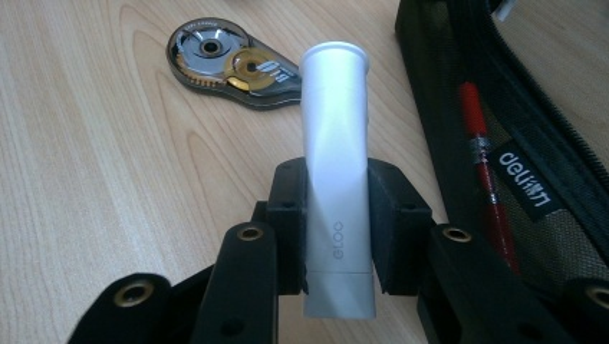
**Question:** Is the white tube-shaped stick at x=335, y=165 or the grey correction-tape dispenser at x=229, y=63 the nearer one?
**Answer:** the white tube-shaped stick

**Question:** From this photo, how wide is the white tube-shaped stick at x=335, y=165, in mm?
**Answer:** 19 millimeters

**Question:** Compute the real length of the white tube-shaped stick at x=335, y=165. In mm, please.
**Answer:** 95 millimeters

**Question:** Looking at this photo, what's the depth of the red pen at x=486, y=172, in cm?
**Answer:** 10.4 centimeters

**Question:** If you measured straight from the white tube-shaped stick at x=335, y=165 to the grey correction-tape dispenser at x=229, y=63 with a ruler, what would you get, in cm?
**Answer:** 10.9 centimeters

